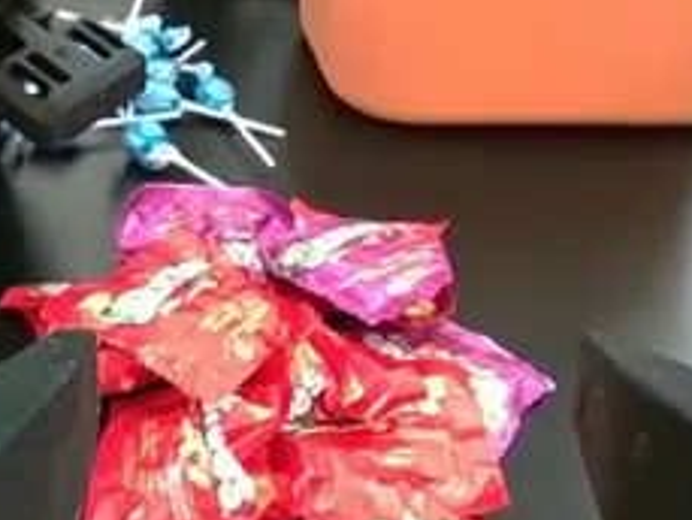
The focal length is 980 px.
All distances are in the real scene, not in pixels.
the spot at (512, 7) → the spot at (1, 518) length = 44.8 cm
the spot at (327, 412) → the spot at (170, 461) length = 5.8 cm
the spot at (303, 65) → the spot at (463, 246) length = 17.5 cm
